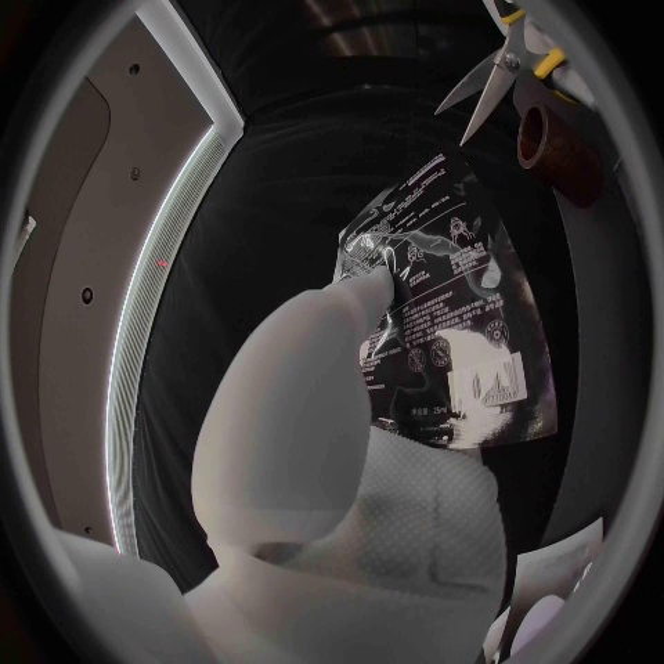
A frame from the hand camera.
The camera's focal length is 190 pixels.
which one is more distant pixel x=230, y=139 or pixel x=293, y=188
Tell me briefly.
pixel x=230, y=139
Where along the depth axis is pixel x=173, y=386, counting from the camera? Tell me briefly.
Roughly 73.0 cm from the viewpoint.
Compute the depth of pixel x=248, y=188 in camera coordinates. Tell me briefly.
Roughly 83.0 cm.
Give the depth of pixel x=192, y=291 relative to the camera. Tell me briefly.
I'd say 81.3 cm.
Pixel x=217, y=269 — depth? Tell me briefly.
About 77.5 cm from the camera.
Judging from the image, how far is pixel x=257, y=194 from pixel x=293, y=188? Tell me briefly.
Looks like 22.2 cm.
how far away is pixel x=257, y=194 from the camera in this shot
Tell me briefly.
Approximately 79.1 cm.
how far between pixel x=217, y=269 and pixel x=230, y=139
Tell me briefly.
It's about 96.5 cm.
